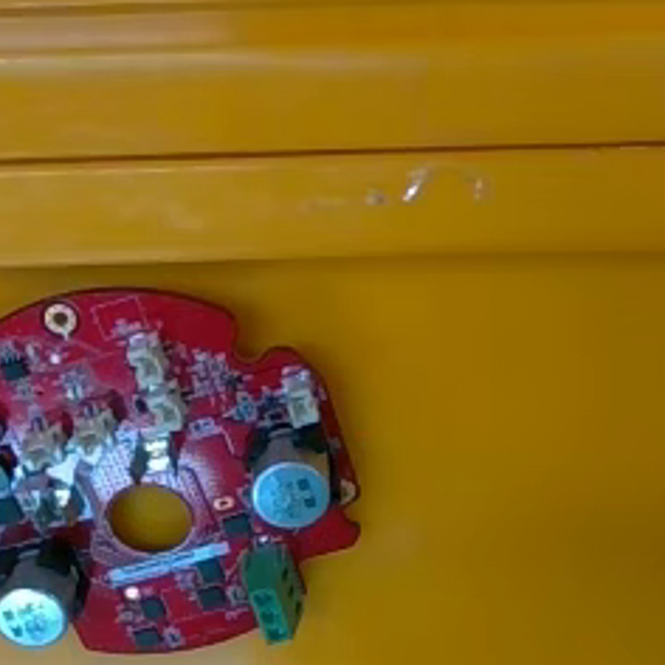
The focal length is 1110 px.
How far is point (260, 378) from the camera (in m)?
0.23
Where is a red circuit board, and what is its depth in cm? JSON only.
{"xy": [60, 370], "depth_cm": 22.4}
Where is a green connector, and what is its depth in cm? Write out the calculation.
Position in the image: (271, 581)
Edges: (259, 545), (290, 636)
Apparent size = √((290 - 259)² + (636 - 545)²) = 96 px
Physical size ≈ 2.1 cm
Depth = focal length · physical size / apparent size = 1110 · 2.1 / 96 = 24.3 cm
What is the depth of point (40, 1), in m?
0.21
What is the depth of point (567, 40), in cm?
15.5
